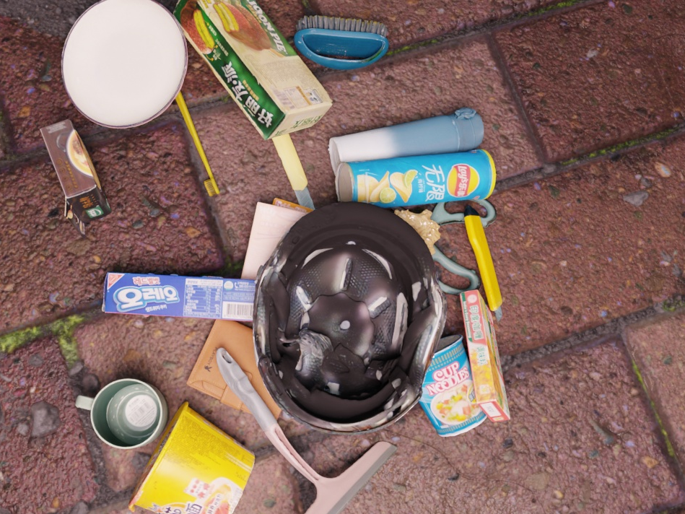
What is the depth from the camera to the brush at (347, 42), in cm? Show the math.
Edges: (293, 39), (388, 47)
True span parallel to the image plane ≈ 14.4 cm
Span in pixels = √((388 - 293)² + (47 - 39)²) = 95 px
Focal length ≈ 660 px
Depth = focal length × true span / span in pixels = 660 × 14.4 / 95 = 100.0 cm
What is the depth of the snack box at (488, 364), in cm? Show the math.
Edges: (472, 290), (495, 422)
True span parallel to the image plane ≈ 17.5 cm
Span in pixels = √((495 - 472)² + (422 - 290)²) = 134 px
Depth = focal length × true span / span in pixels = 660 × 17.5 / 134 = 86.2 cm
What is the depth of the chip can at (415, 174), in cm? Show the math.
Edges: (335, 188), (495, 173)
True span parallel to the image plane ≈ 22.3 cm
Span in pixels = √((495 - 335)² + (188 - 173)²) = 161 px
Depth = focal length × true span / span in pixels = 660 × 22.3 / 161 = 91.4 cm
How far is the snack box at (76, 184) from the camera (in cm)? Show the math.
Edges: (43, 128), (85, 234)
True span parallel to the image plane ≈ 15.5 cm
Span in pixels = √((85 - 43)² + (234 - 128)²) = 114 px
Depth = focal length × true span / span in pixels = 660 × 15.5 / 114 = 89.7 cm
